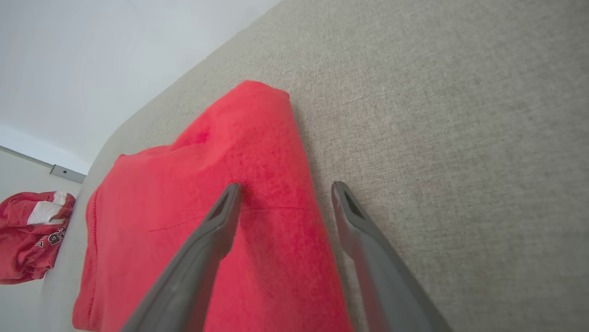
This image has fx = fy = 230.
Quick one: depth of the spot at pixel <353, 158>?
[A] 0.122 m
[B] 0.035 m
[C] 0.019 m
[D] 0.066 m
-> [A] 0.122 m
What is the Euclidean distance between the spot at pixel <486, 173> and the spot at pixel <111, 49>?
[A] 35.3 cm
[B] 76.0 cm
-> [B] 76.0 cm
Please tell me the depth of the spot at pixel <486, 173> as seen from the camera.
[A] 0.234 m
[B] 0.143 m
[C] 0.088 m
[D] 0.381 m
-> [C] 0.088 m
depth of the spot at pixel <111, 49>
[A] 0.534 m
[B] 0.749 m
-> [A] 0.534 m
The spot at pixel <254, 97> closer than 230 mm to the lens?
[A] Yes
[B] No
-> [A] Yes
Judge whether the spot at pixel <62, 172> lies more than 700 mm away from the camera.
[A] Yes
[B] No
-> [A] Yes
